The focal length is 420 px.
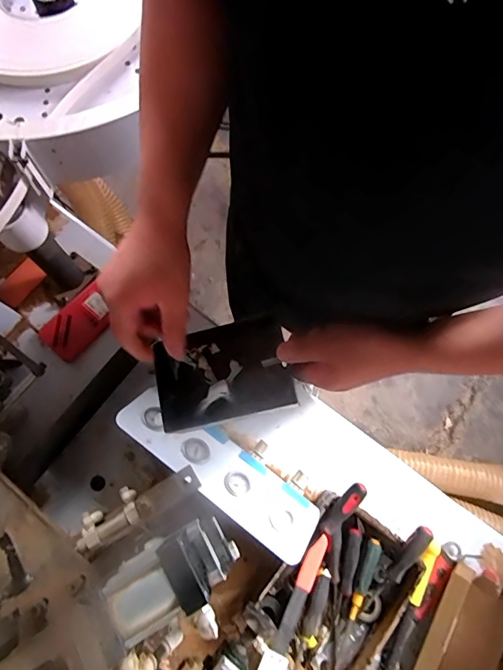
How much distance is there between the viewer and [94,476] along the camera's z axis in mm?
845

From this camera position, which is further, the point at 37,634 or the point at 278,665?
the point at 278,665

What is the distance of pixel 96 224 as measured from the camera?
4.625 feet

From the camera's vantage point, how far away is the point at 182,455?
70.8 cm

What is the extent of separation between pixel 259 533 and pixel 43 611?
0.31 metres

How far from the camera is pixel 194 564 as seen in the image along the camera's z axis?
0.49 meters

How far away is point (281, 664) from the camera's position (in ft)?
2.29

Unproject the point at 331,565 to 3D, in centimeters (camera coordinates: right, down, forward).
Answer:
(14.3, 41.4, 76.2)

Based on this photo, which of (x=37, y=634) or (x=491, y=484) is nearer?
(x=37, y=634)

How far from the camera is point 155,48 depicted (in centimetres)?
36.0

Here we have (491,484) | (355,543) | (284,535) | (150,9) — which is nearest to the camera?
(150,9)

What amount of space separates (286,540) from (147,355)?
0.42 m

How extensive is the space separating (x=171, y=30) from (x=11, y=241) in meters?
0.48

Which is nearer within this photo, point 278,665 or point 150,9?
point 150,9

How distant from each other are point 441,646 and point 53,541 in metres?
0.68

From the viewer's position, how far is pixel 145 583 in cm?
45.4

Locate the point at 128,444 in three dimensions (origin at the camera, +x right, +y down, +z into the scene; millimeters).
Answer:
(-252, 224, 869)

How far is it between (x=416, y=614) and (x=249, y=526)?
367mm

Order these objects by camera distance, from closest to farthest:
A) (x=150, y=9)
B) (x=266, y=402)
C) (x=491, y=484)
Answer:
(x=150, y=9), (x=266, y=402), (x=491, y=484)

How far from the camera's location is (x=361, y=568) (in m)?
0.76

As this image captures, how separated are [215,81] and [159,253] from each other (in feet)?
0.53

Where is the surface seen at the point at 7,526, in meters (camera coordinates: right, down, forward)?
(-0.305, 0.239, 0.531)

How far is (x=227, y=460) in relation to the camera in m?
0.73
